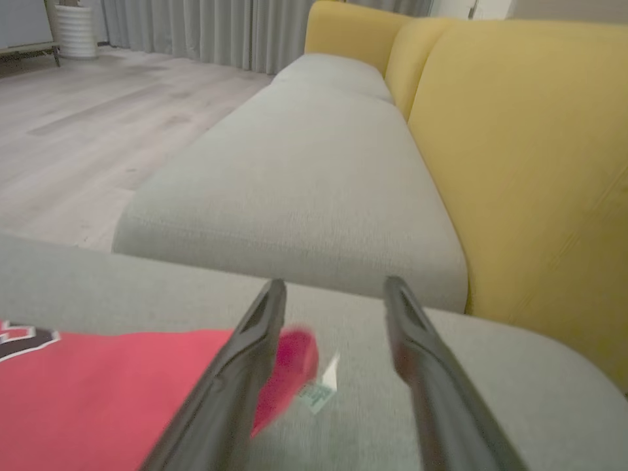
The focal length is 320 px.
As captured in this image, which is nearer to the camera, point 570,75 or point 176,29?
point 570,75

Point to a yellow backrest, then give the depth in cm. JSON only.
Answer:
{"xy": [564, 163], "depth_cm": 38.5}

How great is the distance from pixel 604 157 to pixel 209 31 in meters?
3.55

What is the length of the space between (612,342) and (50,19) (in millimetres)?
3264

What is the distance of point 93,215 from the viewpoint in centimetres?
99.6

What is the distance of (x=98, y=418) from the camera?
19.2 cm

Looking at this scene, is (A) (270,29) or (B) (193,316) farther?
(A) (270,29)

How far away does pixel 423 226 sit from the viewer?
52.9cm

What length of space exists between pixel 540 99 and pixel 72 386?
62.5cm

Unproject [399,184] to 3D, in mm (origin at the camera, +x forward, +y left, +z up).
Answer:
(634, -167, 98)

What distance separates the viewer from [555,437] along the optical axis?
9.08 inches

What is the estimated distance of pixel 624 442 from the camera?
23.8 centimetres

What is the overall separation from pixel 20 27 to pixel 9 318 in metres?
2.72

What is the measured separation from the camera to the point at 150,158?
53.61 inches

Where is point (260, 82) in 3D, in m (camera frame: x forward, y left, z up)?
(2.897, 0.452, 1.300)

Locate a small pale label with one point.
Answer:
(319, 389)

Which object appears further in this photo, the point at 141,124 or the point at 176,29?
the point at 176,29

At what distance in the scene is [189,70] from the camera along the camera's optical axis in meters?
2.88

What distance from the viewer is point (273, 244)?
0.46 meters
